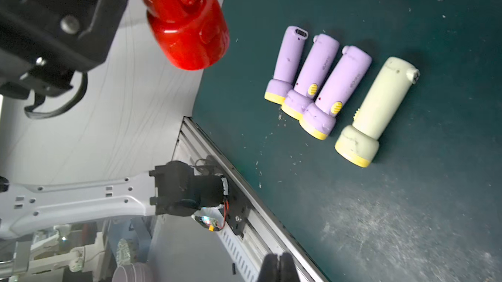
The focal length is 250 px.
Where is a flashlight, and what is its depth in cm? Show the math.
Pixel: (356, 145)
Endpoints: (363, 102), (391, 118)
Size in the image = √((391 - 363)² + (118 - 102)²) = 32 px
Actual size ≈ 3.5 cm
Depth = focal length × actual size / size in the image = 250 × 3.5 / 32 = 27.3 cm
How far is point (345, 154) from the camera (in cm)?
29.1
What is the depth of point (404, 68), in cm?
26.8
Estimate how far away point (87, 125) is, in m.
0.613
